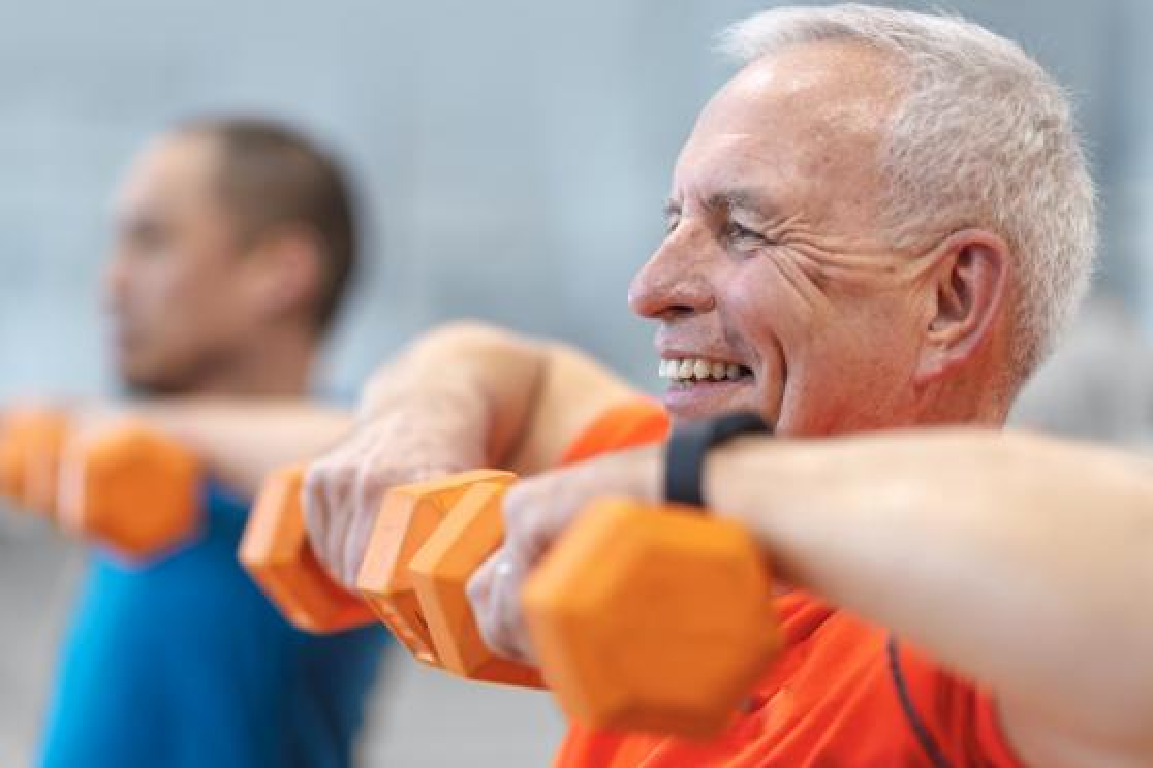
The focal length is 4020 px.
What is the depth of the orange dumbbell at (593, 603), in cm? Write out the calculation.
Edge pixels: (407, 578), (780, 636)
Real size ~ 13.3 cm
Apparent size = sqrt((780 - 407)**2 + (636 - 578)**2) = 377 px
Depth = focal length * real size / apparent size = 4020 * 13.3 / 377 = 141.8 cm
